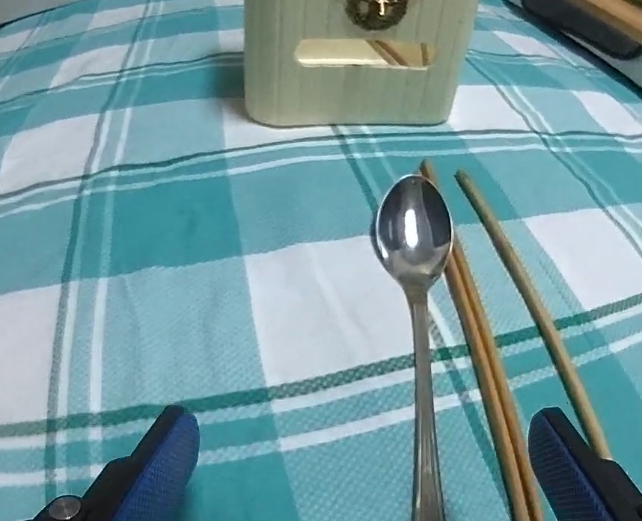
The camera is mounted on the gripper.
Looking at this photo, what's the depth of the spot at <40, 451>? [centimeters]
15.1
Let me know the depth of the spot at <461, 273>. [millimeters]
223
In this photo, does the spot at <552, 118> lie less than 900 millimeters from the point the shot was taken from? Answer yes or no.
yes
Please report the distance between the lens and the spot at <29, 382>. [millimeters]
171
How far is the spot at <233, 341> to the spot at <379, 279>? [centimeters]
7.7
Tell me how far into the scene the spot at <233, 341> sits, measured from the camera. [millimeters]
194
